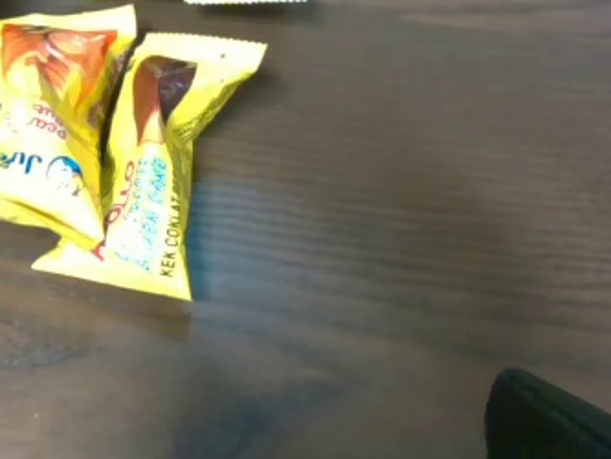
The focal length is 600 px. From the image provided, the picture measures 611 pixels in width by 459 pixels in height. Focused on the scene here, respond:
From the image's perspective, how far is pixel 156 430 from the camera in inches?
7.03

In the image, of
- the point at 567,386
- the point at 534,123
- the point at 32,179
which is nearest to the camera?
the point at 32,179

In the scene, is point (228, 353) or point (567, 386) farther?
point (567, 386)

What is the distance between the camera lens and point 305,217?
0.226 meters

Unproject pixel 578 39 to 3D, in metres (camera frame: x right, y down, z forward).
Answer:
(0.126, -0.090, 0.305)

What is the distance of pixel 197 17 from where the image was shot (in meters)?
0.267

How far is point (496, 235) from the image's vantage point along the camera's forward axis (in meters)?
0.239

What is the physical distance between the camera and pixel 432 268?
0.744ft

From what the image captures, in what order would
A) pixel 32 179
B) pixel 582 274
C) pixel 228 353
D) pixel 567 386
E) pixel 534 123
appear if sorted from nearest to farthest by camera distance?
pixel 32 179, pixel 228 353, pixel 567 386, pixel 582 274, pixel 534 123

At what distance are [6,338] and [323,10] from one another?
0.203m

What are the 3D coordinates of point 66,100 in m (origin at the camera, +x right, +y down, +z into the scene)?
(-0.082, -0.044, 0.192)

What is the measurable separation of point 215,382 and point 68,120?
0.325 ft

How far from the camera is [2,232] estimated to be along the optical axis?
19.7 centimetres

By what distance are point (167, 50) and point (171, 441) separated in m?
0.140

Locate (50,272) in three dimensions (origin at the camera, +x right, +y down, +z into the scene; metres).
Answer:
(-0.087, 0.015, 0.193)

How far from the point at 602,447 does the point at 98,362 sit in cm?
14.7

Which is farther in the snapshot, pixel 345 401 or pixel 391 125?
pixel 391 125

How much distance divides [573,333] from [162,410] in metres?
0.142

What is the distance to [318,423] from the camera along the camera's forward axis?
191 mm

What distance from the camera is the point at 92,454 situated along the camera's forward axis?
0.171m

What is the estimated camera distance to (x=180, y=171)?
0.677 feet

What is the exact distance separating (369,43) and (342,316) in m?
0.135
